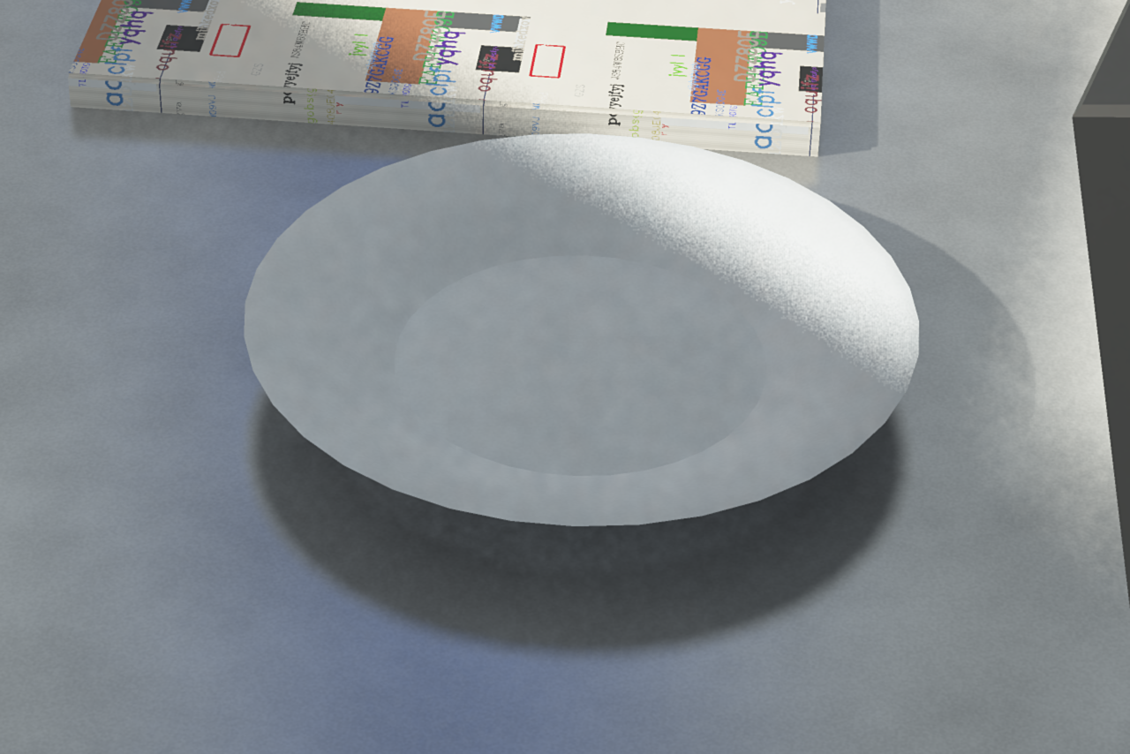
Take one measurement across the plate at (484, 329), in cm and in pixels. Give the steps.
Real size ≈ 14.6 cm
Edge pixels: (244, 329), (918, 329)
Size in pixels = 918 − 244 = 674 px
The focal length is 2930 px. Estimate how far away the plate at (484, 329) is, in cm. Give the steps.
Distance = focal length × real size ÷ size in pixels = 2930 × 14.6 ÷ 674 = 63.5 cm
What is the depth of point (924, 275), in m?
0.684
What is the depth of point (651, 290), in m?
0.670
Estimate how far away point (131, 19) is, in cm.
75.4
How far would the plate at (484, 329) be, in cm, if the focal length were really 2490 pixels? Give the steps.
Distance = focal length × real size ÷ size in pixels = 2490 × 14.6 ÷ 674 = 53.9 cm
